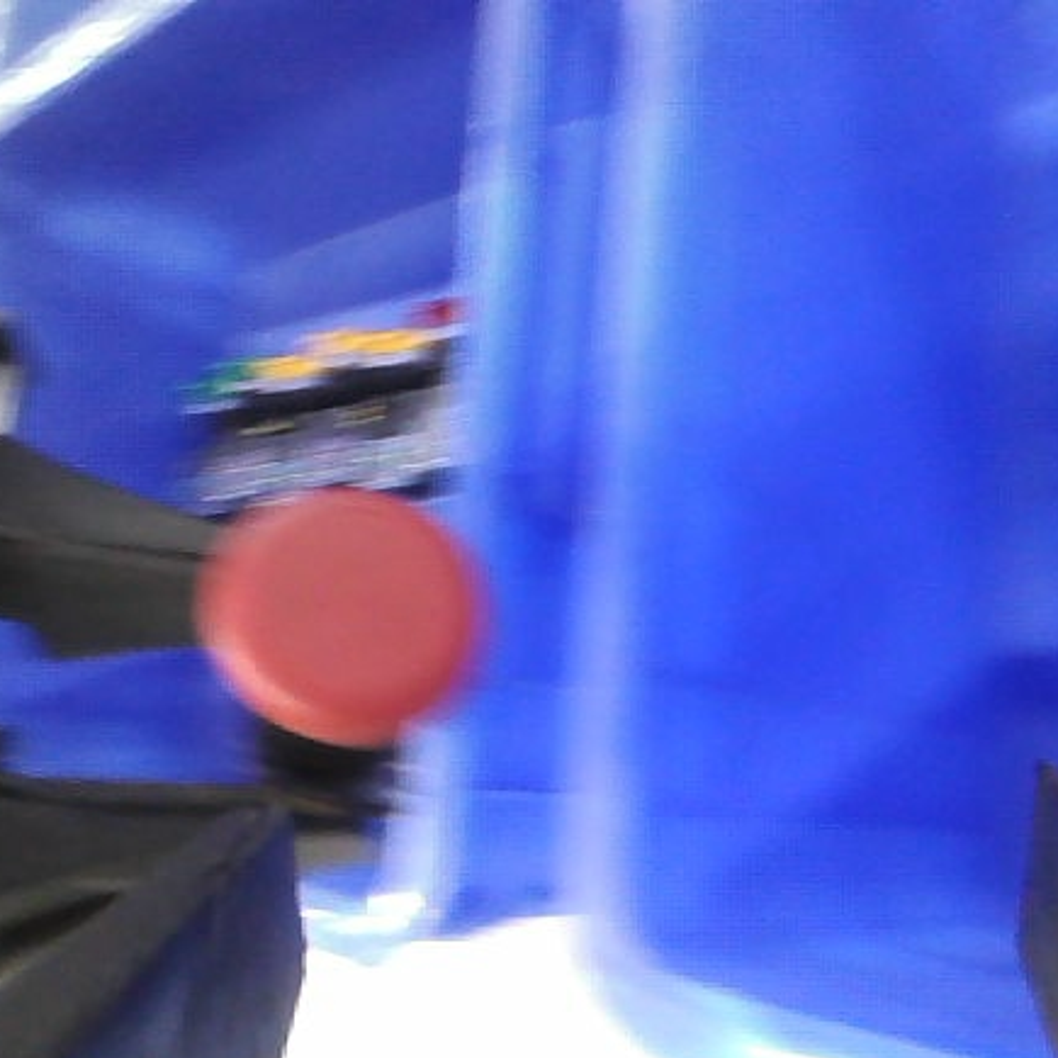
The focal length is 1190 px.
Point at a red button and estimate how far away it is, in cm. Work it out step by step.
Location: (339, 601)
Edges: (296, 733), (376, 493)
Size in the image = sqrt((376 - 296)^2 + (733 - 493)^2) = 253 px
Physical size: about 3.6 cm
Depth = focal length * physical size / size in the image = 1190 * 3.6 / 253 = 16.9 cm
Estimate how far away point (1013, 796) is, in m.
0.327
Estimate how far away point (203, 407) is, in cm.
65.9
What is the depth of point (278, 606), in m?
0.166
